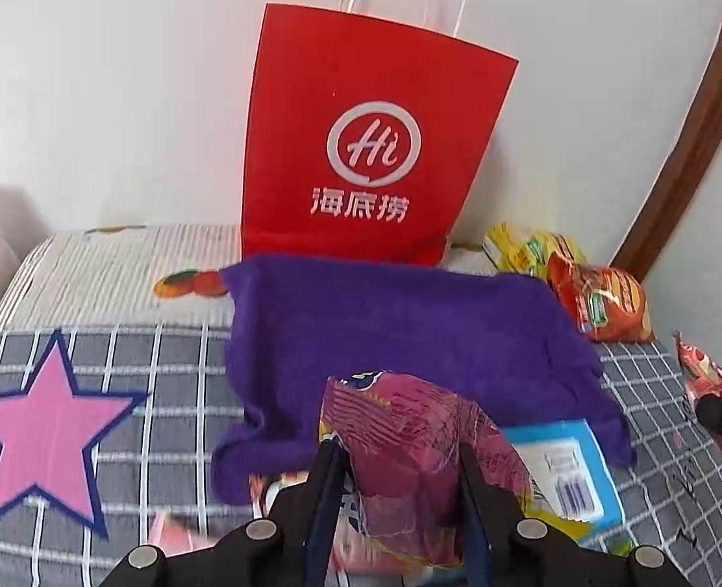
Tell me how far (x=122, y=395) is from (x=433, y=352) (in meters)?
0.28

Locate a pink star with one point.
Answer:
(45,428)

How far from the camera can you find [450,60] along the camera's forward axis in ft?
0.98

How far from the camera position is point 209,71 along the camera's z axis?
1.197 ft

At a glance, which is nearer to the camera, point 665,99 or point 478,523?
point 478,523

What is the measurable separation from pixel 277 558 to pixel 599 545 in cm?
31.0

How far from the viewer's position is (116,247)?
40.6 cm

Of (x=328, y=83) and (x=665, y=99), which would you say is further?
(x=665, y=99)

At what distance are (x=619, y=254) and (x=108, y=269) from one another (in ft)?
2.80

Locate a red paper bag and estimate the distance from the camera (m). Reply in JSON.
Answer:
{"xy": [369, 142], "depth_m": 0.343}

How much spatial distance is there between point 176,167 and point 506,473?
461 mm

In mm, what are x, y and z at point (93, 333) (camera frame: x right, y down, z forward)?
(-240, 26, 299)

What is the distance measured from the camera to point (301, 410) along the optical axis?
0.962 ft

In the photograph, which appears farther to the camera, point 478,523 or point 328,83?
point 328,83

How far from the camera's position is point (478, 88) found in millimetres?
321

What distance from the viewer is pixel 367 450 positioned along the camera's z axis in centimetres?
10.1

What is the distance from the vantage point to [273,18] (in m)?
0.25

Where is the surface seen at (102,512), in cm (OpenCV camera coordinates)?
(-17.8, 13.6, 19.5)

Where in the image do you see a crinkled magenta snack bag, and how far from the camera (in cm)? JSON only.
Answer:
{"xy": [402, 447], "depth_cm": 9.8}

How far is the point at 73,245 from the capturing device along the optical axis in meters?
0.40
